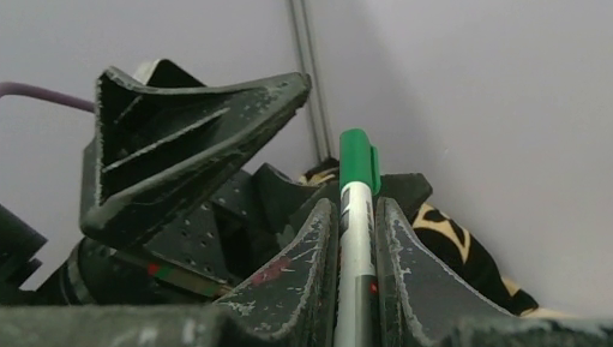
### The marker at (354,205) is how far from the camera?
153 mm

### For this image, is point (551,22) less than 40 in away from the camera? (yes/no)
yes

